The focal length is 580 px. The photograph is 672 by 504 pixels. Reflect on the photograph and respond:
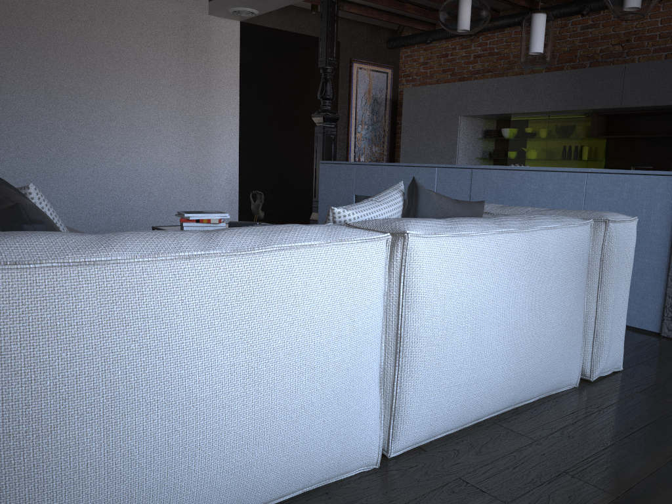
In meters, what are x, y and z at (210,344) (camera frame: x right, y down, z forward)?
(-0.25, 0.18, 1.18)

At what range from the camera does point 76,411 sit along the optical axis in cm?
103

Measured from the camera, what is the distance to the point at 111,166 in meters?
6.09

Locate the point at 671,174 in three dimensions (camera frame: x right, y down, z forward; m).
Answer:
(1.68, -0.40, 2.91)

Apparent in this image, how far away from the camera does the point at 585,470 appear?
162 centimetres

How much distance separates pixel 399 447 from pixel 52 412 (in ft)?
3.21

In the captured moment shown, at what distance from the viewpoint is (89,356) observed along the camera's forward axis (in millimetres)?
1041

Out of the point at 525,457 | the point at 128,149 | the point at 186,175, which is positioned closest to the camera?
the point at 525,457

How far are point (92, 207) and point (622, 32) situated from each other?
574cm

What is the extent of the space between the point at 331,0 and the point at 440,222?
13.4 feet

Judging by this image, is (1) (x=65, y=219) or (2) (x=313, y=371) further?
(1) (x=65, y=219)

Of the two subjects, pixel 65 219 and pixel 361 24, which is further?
pixel 361 24

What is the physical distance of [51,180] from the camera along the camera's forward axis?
5.75 metres

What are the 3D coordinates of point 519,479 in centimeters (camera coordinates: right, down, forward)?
(49, 60, 157)

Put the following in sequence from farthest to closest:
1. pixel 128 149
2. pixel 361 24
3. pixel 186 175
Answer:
pixel 361 24 → pixel 186 175 → pixel 128 149

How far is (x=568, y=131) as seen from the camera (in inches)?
240

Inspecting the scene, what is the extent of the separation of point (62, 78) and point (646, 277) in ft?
17.6

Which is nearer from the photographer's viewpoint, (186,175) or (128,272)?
(128,272)

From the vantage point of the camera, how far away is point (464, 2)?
3.88m

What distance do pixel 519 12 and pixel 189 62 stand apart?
3.87 meters

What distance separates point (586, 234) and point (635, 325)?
1.25 m

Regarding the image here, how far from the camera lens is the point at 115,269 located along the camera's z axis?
3.56 feet

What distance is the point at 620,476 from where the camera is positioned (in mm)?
1602
